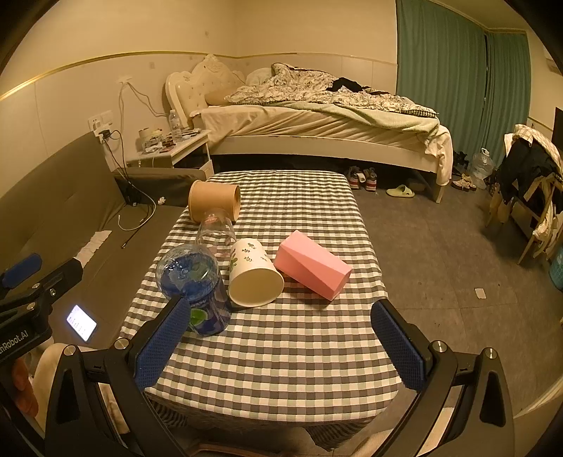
The estimated depth of the blue printed plastic cup near (197,292) from the camera is 203 millimetres.
Between the checked table near (282,352) and the surface at (413,294), the one that comes first in depth is the checked table near (282,352).
Along the viewing axis, the brown paper cup near (213,206) lies beyond the white leaf-patterned cup near (253,278) by 127 millimetres.
Of the bed near (317,120) and the pink faceted cup near (311,265), the more distant from the viewpoint is the bed.
The depth of the surface at (108,205) is 817 millimetres.
The picture puts the surface at (220,324) at a depth of 248 millimetres.
Along the camera's viewing axis, the surface at (391,192) is 1481 millimetres out.
The surface at (346,66) lies at roughly 2005 millimetres from the camera.
